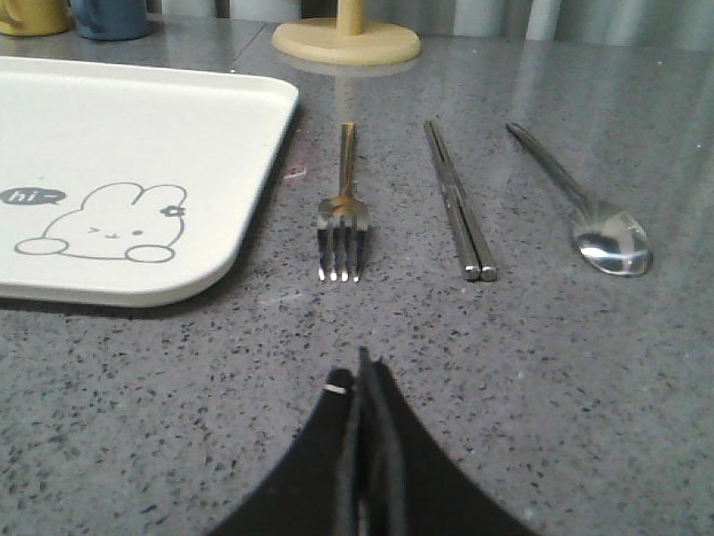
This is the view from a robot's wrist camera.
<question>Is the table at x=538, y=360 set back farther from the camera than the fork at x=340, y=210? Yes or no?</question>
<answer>No.</answer>
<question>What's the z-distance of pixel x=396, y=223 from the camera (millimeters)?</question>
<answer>283 mm.</answer>
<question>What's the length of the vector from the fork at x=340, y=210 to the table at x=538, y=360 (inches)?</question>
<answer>4.2 in.</answer>
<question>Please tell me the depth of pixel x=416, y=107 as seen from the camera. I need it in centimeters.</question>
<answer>42.8 cm.</answer>
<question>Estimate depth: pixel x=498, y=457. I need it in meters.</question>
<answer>0.171 m.</answer>
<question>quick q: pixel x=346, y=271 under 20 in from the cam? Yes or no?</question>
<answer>Yes.</answer>
